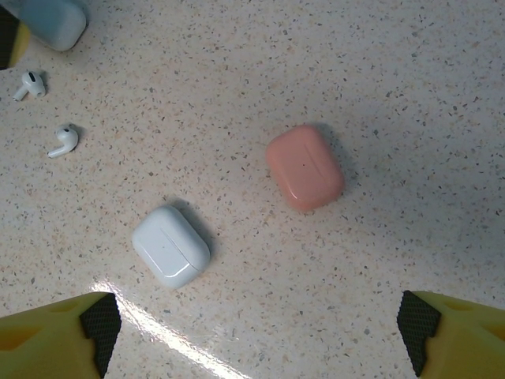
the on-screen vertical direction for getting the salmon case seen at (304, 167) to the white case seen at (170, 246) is down
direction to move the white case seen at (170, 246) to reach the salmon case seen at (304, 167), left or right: right
